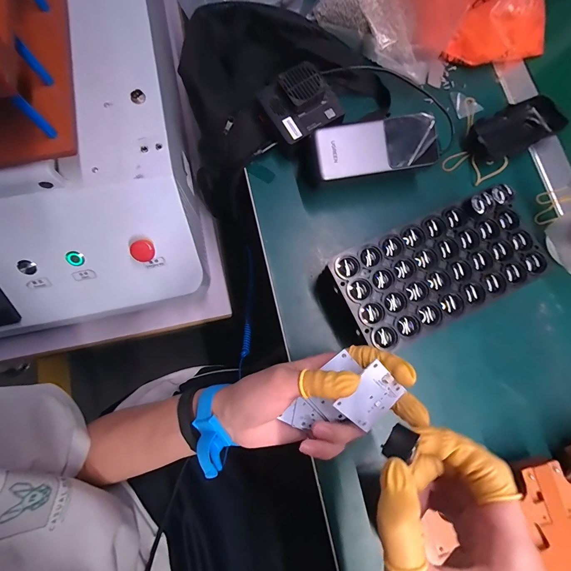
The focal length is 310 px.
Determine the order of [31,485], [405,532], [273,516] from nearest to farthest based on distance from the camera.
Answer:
[405,532]
[31,485]
[273,516]

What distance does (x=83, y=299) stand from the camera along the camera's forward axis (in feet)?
1.42

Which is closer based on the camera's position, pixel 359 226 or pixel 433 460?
pixel 433 460

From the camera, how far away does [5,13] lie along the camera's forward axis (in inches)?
11.21

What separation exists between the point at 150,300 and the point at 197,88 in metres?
0.29

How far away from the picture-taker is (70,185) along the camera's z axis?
14.28 inches

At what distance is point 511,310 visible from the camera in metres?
0.35

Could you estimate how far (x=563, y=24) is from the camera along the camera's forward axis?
0.73 m

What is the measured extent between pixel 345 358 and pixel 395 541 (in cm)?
11.3

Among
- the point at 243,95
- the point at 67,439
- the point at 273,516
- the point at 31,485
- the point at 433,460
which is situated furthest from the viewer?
the point at 273,516

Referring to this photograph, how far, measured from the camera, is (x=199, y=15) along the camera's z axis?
1.158ft

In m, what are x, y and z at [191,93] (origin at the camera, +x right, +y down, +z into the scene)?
(-0.117, -0.239, 0.387)

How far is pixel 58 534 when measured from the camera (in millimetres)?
267

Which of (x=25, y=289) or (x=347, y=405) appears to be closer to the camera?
(x=347, y=405)

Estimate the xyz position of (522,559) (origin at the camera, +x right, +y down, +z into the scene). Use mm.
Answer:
(106, 124, 140)

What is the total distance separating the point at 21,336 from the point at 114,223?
0.877 ft

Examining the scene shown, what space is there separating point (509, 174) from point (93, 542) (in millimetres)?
589

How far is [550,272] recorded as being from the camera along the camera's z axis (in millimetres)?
353

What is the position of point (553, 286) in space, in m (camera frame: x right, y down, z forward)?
(0.305, 0.002, 0.354)

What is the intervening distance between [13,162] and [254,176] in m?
0.25

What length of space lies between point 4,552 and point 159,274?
0.988 feet

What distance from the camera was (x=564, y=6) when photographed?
0.71 meters

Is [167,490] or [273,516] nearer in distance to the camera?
[167,490]
